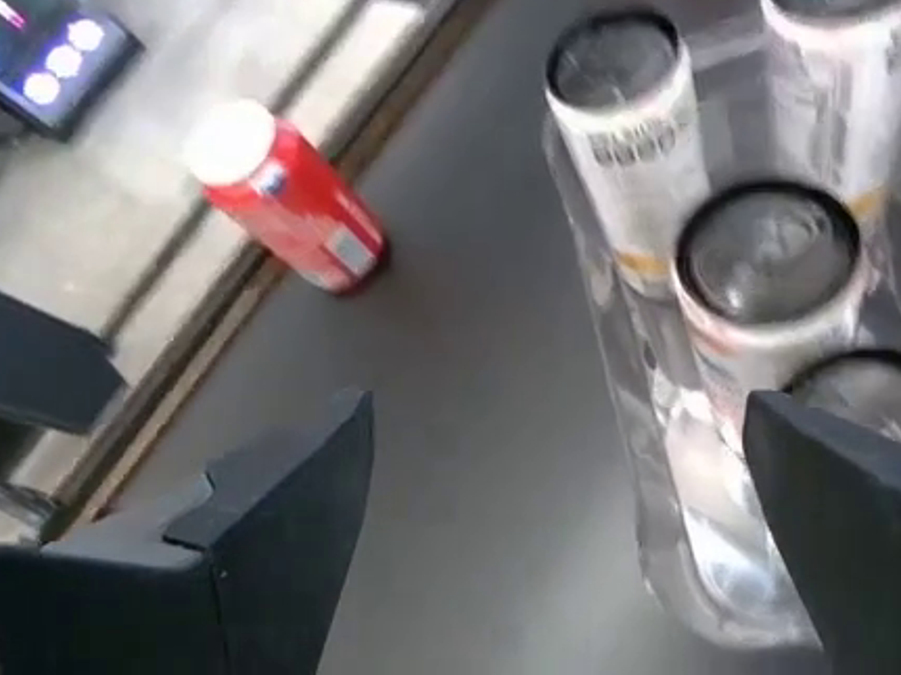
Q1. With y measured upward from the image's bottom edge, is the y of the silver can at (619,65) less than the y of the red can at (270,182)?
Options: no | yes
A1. no

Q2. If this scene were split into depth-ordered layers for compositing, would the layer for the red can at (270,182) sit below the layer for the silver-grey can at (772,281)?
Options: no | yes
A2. yes

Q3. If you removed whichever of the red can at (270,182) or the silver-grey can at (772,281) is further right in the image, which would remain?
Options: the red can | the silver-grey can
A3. the red can

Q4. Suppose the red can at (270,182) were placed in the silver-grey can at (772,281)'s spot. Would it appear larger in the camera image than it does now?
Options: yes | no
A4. yes

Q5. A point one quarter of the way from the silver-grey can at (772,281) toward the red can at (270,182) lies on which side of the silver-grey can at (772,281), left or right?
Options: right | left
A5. left

